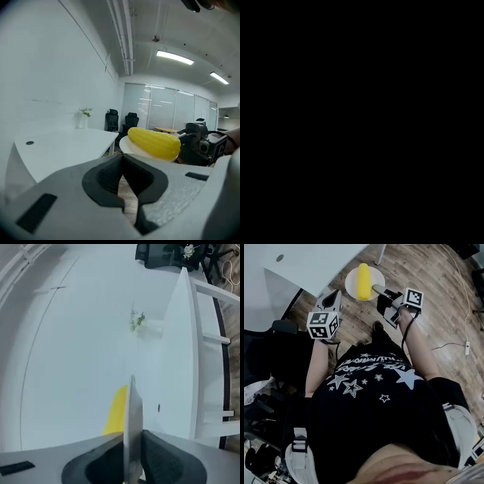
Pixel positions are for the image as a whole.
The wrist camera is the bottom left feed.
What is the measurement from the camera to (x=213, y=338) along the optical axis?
955 millimetres

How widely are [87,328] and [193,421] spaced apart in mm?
1207

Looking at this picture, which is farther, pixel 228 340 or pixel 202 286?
pixel 228 340

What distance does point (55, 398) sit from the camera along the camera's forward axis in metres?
1.028

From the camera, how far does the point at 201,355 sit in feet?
1.184

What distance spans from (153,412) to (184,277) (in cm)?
99.3

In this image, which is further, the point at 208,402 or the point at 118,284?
the point at 118,284

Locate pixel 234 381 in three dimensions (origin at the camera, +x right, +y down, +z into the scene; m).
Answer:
(1.125, 0.152, 0.788)

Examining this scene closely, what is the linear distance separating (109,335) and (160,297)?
2.562 ft

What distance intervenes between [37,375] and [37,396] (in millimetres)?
223

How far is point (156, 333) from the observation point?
1.088 m

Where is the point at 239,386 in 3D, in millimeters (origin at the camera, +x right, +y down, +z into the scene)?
(1114, 193, 710)

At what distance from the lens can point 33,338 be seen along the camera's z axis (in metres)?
1.254

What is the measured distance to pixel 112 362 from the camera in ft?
3.460

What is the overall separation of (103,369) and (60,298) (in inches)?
46.55

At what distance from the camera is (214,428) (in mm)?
296

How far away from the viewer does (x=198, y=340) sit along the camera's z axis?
37.3 centimetres

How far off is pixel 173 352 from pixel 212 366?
703 mm

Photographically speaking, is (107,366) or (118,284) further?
(118,284)

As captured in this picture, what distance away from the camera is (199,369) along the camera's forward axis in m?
0.342

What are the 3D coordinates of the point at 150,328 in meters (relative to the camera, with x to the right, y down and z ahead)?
(0.303, -0.369, 1.111)

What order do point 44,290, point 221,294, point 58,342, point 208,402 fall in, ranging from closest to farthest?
point 221,294 < point 208,402 < point 58,342 < point 44,290

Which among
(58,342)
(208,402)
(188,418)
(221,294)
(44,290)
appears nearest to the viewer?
(188,418)
